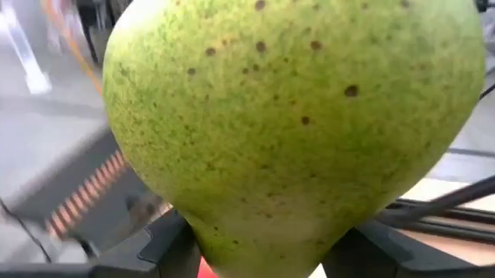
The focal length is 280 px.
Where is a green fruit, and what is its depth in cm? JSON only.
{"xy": [290, 103], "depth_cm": 4.5}
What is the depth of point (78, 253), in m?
1.500
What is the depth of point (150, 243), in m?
0.067
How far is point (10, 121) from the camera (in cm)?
300.7
